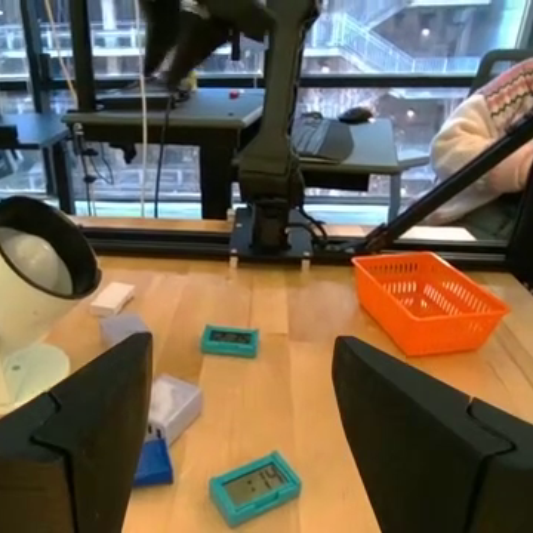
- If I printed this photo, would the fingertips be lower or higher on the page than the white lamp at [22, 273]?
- lower
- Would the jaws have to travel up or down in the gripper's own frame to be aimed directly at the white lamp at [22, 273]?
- down
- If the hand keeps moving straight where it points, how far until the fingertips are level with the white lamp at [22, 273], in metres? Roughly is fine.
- 0.25 m
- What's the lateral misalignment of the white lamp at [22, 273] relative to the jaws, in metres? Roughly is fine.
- 0.15 m to the left
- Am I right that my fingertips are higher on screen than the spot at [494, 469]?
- yes
